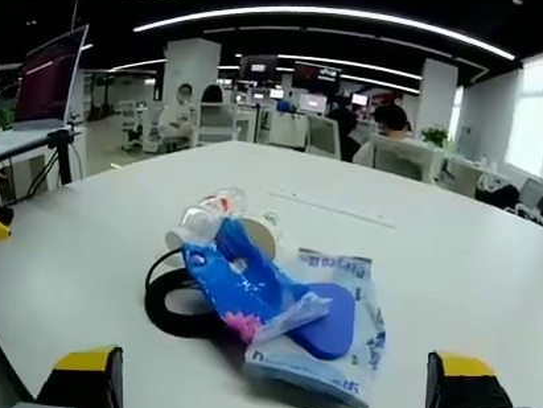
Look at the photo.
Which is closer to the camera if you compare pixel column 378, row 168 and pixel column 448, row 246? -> pixel column 448, row 246
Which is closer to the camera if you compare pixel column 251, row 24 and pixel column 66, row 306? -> pixel column 66, row 306
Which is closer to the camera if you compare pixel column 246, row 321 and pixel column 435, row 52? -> pixel column 246, row 321
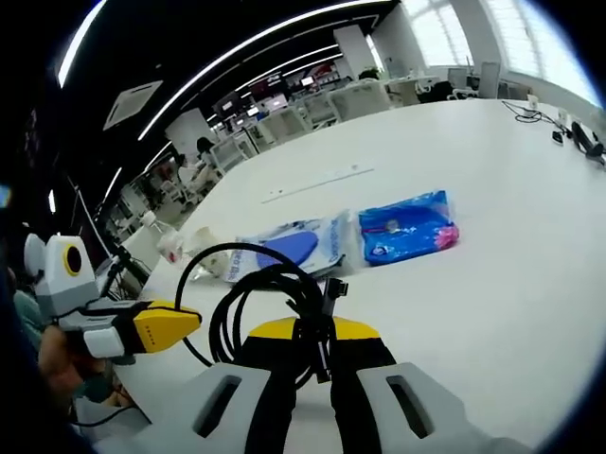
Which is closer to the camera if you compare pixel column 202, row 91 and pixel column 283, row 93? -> pixel column 283, row 93
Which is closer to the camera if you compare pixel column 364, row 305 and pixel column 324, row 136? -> pixel column 364, row 305
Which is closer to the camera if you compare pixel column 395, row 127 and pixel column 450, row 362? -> pixel column 450, row 362
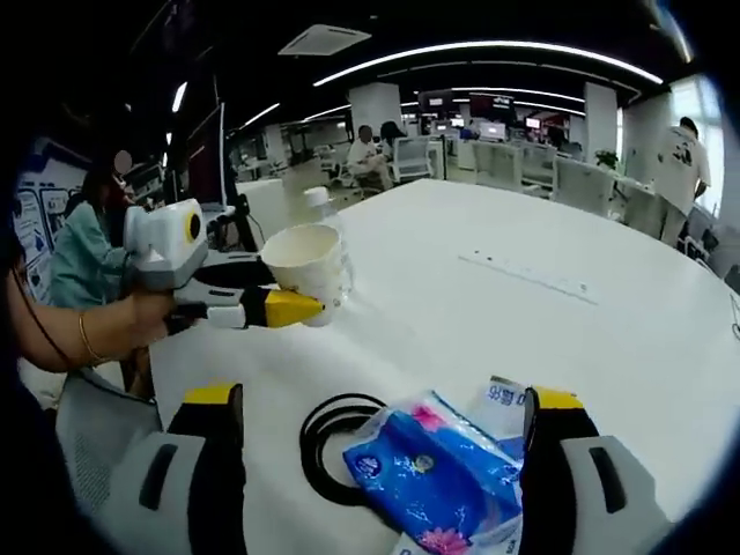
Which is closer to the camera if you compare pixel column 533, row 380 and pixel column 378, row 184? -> pixel column 533, row 380
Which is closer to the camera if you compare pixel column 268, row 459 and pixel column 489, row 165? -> pixel column 268, row 459
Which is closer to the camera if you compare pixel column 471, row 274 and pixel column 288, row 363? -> pixel column 288, row 363
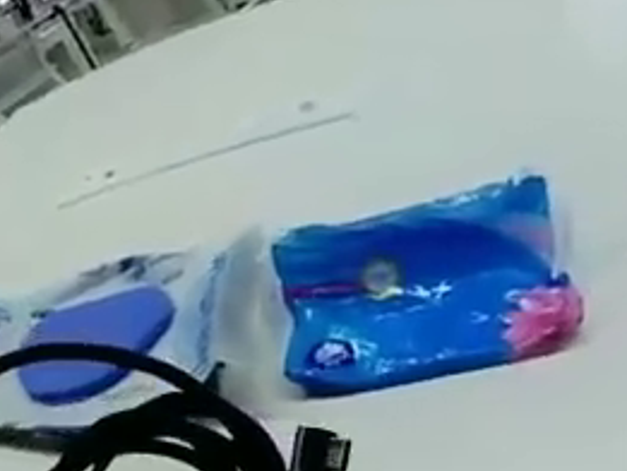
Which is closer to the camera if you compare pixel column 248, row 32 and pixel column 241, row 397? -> pixel column 241, row 397
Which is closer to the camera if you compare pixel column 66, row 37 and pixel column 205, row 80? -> pixel column 205, row 80
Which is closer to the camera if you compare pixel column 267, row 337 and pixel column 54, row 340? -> pixel column 267, row 337
